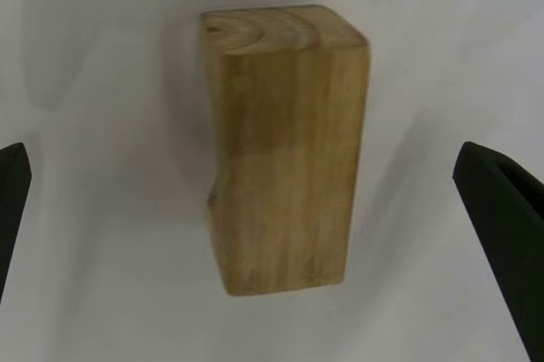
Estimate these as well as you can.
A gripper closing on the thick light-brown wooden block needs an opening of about 1.2 inches.
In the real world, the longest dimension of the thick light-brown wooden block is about 2.6 inches.
